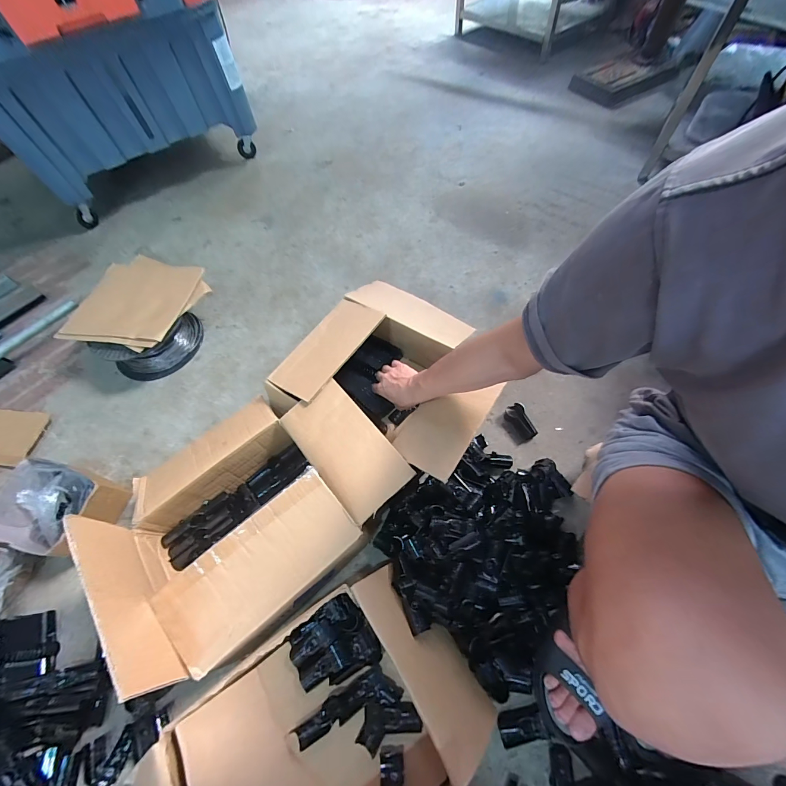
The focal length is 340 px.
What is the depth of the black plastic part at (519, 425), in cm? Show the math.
Endpoints: (508, 406), (527, 442)
Physical size ≈ 9.2 cm
Size in the image = √((527 − 508)² + (442 − 406)²) = 41 px
Distance = focal length × physical size ÷ size in the image = 340 × 9.2 ÷ 41 = 76.3 cm
